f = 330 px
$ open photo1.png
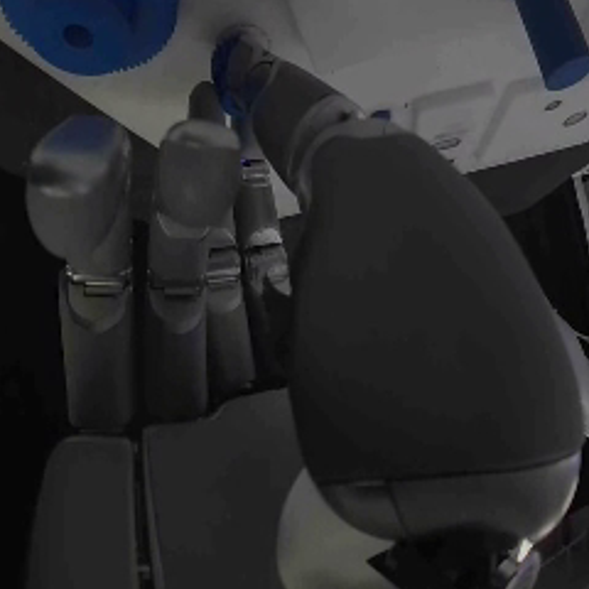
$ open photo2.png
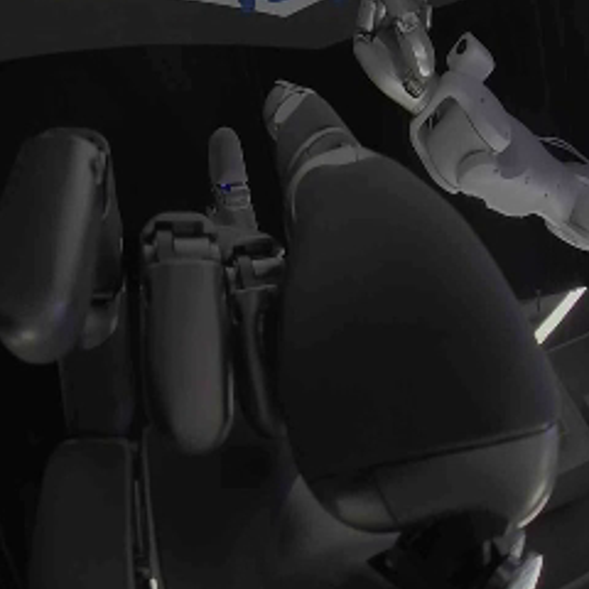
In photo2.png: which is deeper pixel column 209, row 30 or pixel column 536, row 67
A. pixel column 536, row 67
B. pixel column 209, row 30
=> A.
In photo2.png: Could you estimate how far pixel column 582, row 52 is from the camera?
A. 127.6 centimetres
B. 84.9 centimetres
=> B.
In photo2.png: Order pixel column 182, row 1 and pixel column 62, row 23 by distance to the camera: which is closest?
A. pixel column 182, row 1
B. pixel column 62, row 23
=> B.
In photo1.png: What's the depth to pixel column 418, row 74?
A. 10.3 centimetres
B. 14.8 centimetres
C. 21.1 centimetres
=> B.
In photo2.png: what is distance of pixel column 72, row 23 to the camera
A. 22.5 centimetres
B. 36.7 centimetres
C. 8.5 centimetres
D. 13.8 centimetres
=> A.
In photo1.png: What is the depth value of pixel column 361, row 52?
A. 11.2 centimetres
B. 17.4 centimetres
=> A.
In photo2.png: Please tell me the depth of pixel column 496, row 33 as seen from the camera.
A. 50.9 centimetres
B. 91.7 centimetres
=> B.
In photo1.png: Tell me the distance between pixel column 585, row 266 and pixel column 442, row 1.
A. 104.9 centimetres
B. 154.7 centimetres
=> B.
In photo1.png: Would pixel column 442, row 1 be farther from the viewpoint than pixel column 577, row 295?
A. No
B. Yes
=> A.
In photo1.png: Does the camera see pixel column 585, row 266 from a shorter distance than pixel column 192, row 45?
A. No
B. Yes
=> A.
